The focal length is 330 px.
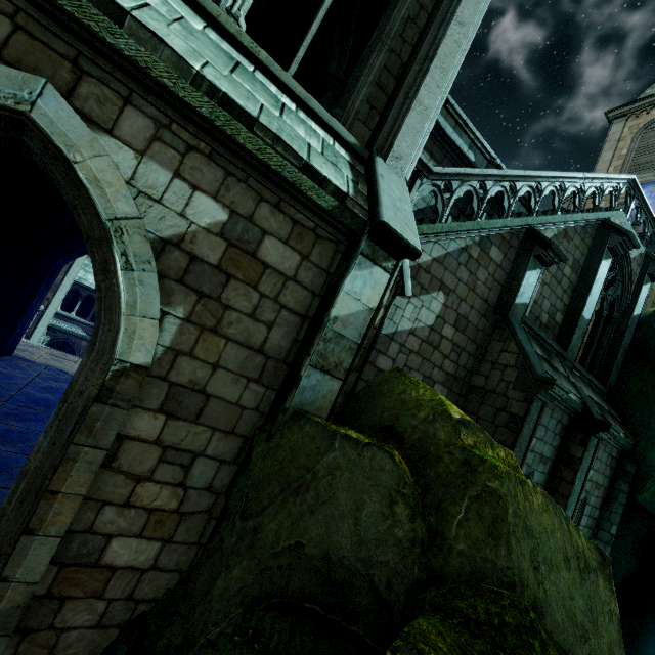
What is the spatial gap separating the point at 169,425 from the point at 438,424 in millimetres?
2957

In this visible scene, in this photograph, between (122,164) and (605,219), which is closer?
(122,164)

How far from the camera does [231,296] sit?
373 centimetres

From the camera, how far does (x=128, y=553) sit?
3.52 meters

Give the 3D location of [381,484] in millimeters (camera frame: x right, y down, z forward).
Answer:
(502, 1467, 3059)

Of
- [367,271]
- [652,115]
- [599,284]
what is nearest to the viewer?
[367,271]

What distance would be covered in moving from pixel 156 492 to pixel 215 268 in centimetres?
254

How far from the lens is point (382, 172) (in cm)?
467

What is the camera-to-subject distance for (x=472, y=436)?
3.62 meters

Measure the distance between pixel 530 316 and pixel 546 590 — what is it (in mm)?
7851

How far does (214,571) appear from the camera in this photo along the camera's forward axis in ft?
9.68

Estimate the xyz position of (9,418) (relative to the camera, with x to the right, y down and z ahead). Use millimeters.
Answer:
(-7505, 2139, 7734)

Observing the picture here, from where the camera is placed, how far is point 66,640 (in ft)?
10.9

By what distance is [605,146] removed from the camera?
1998 centimetres

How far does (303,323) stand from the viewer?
421 cm

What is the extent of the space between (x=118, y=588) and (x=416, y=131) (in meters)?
7.12

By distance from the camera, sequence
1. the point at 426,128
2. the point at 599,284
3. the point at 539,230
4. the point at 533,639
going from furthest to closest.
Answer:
1. the point at 599,284
2. the point at 539,230
3. the point at 426,128
4. the point at 533,639

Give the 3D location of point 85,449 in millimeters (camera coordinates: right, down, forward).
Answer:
(-2328, 1176, 3150)

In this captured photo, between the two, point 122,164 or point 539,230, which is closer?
point 122,164

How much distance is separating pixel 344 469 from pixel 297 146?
3.49m

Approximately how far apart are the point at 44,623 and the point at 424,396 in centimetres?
458

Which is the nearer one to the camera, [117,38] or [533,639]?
[533,639]

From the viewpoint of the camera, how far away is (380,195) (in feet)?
13.7
